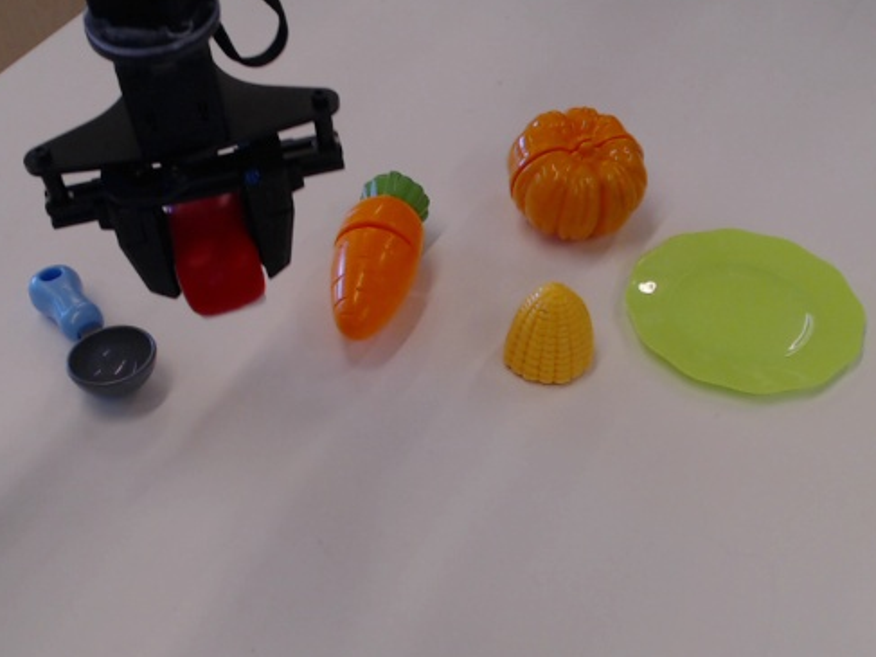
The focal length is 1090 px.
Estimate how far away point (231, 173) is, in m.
0.374
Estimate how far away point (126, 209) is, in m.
0.364
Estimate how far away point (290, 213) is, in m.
0.381
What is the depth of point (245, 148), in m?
0.380
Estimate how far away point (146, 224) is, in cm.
37.1
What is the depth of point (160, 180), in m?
0.373
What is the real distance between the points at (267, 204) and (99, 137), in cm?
5.9
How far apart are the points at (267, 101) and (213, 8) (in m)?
0.047
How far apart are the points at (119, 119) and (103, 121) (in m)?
0.005
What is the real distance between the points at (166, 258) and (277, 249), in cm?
4.0
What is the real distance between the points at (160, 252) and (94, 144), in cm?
4.5
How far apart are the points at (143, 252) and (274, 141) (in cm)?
6.1
